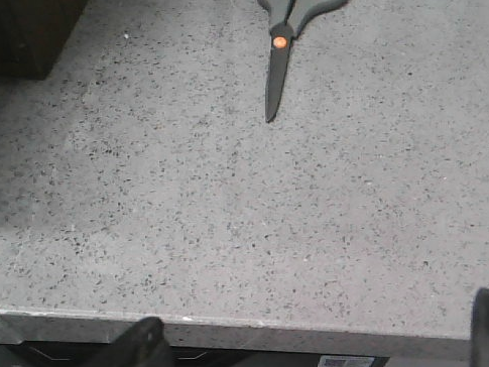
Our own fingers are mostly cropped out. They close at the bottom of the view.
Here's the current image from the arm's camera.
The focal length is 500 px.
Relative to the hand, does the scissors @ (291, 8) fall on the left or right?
I'm going with left.
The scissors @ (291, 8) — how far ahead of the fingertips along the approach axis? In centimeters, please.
Around 35.7 centimeters forward.
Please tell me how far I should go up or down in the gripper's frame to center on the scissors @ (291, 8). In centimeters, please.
Shift 8.5 centimeters up.
